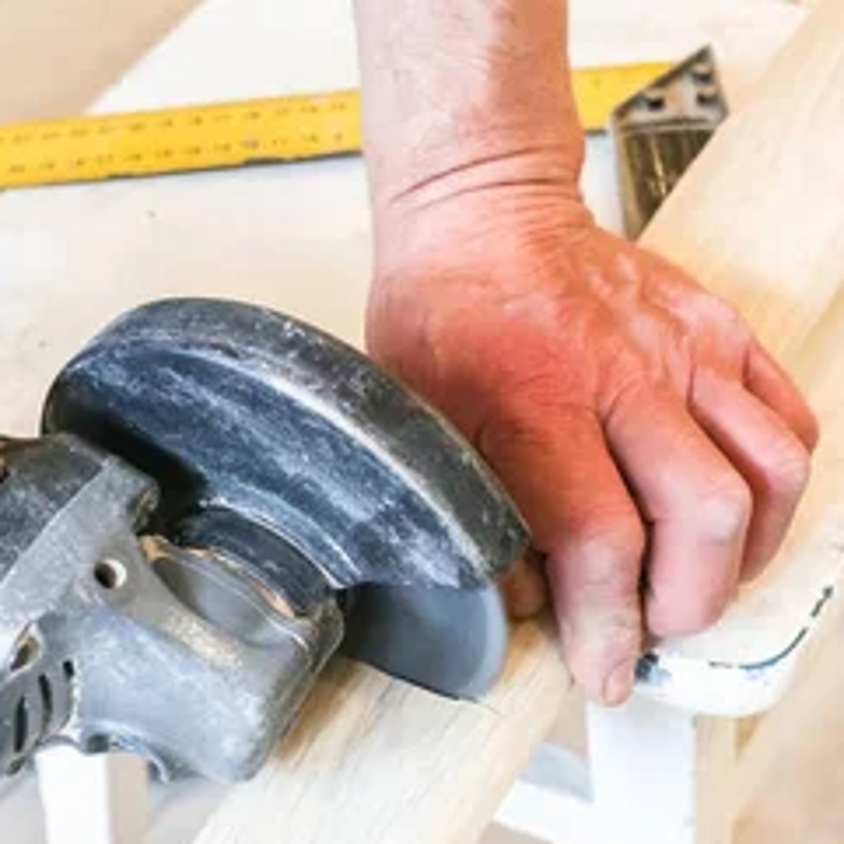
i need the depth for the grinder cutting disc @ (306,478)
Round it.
~75 cm
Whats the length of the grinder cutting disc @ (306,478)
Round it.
~13 cm
